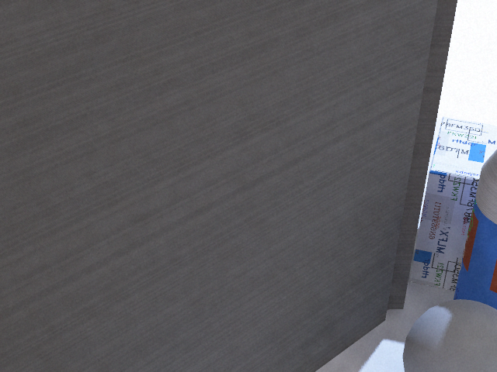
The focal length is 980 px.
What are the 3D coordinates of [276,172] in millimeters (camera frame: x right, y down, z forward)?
(11, -5, 392)

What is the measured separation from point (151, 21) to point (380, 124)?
160mm

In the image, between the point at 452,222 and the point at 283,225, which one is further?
the point at 452,222

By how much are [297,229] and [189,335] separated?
6.7cm

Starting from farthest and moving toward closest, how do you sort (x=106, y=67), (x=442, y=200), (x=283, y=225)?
(x=442, y=200), (x=283, y=225), (x=106, y=67)

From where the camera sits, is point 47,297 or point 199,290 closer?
point 47,297

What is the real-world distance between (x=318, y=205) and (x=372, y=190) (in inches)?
1.62

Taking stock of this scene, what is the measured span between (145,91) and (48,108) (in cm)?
3.8

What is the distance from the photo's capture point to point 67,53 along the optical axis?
286 mm

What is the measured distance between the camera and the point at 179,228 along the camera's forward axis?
0.361 metres

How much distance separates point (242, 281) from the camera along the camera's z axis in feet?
1.337

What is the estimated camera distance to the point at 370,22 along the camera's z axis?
0.395 m

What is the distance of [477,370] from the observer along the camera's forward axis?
435 millimetres

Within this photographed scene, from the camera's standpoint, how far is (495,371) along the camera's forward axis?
1.431 ft

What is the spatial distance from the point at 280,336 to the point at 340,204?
0.068 metres

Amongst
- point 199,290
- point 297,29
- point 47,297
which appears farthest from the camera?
point 199,290

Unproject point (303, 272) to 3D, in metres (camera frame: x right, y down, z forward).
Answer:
(0.025, 0.039, 0.441)

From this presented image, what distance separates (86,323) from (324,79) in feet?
0.437

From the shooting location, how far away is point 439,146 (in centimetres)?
53.5

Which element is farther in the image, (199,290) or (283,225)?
(283,225)

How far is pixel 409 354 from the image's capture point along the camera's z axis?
0.456 m

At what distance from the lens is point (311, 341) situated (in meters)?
0.476

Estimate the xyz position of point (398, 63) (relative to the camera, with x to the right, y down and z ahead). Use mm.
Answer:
(65, -53, 425)
